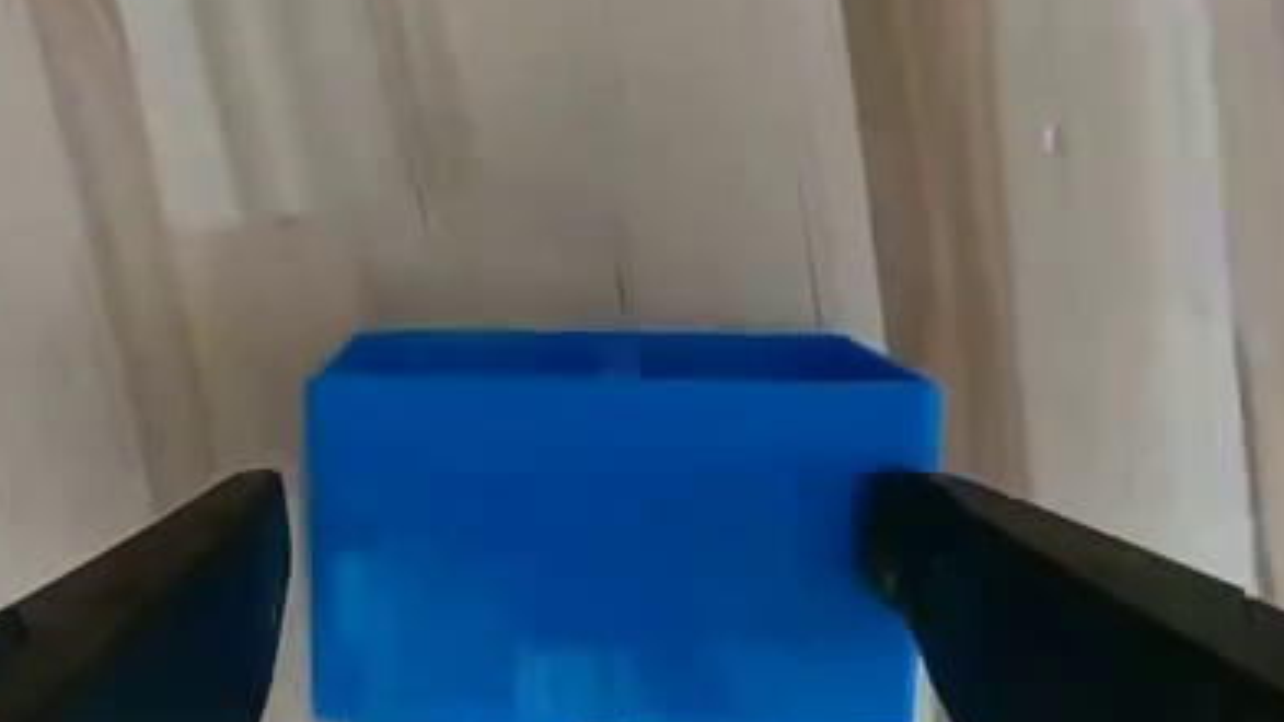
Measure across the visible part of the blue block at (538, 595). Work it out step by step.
Real span ~ 5.7 cm
Edges: (311, 593), (876, 599)
Span in the image = sqrt((876 - 311)**2 + (599 - 593)**2) = 565 px
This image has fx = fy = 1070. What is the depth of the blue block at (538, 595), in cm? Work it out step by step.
Depth = focal length * real span / span in the image = 1070 * 5.7 / 565 = 10.8 cm
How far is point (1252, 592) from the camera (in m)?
0.135
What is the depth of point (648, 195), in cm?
13.0
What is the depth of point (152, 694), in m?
0.074
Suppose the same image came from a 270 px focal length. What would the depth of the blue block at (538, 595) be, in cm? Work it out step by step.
Depth = focal length * real span / span in the image = 270 * 5.7 / 565 = 2.7 cm
